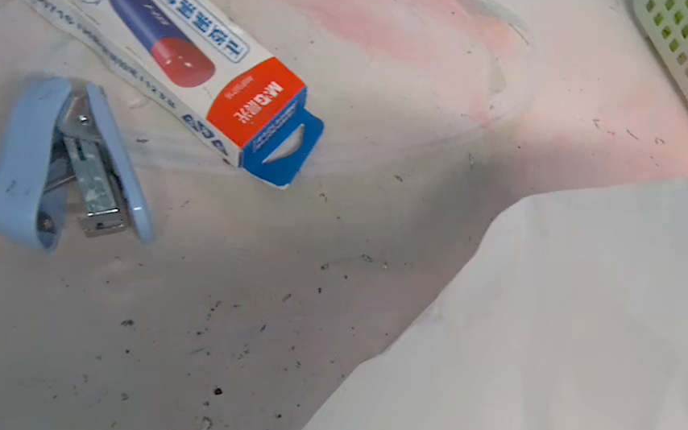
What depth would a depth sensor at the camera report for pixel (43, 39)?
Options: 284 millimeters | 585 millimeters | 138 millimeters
284 millimeters

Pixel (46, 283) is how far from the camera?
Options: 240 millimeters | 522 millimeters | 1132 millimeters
240 millimeters

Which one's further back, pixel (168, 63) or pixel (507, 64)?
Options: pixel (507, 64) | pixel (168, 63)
pixel (507, 64)

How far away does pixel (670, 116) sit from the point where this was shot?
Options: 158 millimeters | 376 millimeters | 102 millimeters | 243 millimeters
376 millimeters

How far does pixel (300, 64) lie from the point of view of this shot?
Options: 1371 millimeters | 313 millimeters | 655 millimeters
313 millimeters

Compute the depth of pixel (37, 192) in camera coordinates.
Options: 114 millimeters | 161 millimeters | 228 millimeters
228 millimeters

